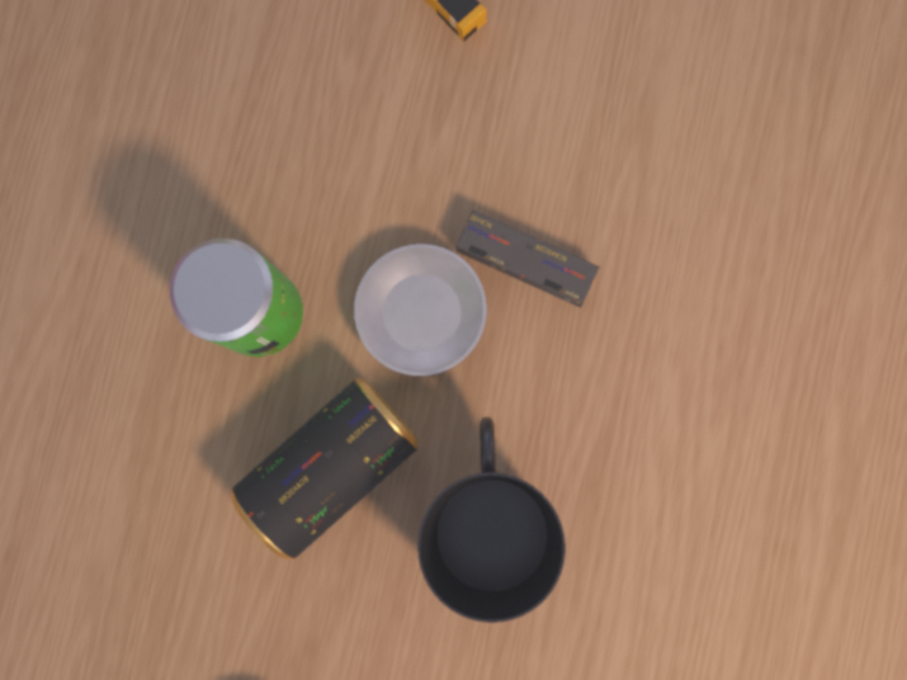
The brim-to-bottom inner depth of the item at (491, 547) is 4 inches.
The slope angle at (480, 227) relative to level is 0°.
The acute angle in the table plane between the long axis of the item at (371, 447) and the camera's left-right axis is 42°.
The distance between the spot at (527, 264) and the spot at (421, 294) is 3 inches.
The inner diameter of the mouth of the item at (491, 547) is 4 inches.
